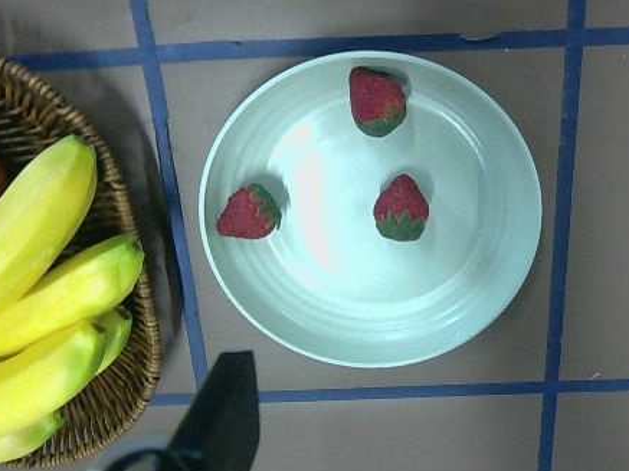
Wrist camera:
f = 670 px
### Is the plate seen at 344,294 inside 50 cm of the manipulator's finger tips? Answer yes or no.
yes

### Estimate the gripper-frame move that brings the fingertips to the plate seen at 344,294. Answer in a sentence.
It's 5.8 cm to the left, 7.3 cm down and 25.4 cm forward in the gripper's frame.

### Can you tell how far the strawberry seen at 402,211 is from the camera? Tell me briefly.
Depth: 37.5 cm.

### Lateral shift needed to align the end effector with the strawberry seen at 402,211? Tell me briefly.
It's 2.0 cm to the left.

